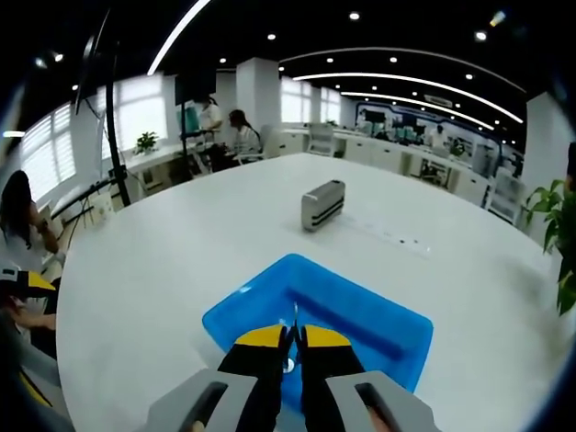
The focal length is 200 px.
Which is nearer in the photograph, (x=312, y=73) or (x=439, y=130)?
(x=439, y=130)

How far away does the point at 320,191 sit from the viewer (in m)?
0.336

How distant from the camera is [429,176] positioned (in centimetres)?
365.2

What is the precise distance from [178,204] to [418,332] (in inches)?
21.68

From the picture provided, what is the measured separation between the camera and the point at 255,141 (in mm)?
2122

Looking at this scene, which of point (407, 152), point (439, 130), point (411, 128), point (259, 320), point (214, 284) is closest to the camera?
point (259, 320)

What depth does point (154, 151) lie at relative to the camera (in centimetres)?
225.6

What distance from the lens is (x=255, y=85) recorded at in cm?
331.8

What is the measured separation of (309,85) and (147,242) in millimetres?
6455

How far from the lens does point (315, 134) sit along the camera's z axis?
109.85 inches

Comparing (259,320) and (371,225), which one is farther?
(371,225)

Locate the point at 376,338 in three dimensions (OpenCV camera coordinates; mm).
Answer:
(89, 122, 153)

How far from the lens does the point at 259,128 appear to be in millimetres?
3859

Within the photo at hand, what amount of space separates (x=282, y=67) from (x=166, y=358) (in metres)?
5.458

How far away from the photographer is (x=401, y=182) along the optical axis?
0.651m

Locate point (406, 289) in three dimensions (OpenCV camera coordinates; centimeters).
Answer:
(16.1, 9.8, 21.4)

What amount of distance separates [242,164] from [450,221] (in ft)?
6.692

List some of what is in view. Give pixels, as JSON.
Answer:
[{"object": "tweezers", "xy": [295, 319]}]
